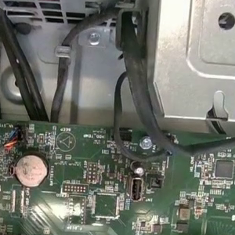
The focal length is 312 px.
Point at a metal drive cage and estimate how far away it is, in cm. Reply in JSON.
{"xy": [223, 34], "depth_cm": 11.1}
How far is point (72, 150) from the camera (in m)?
0.200
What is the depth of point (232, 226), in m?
0.204
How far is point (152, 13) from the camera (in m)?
0.120
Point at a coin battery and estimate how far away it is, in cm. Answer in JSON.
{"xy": [29, 169], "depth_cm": 19.5}
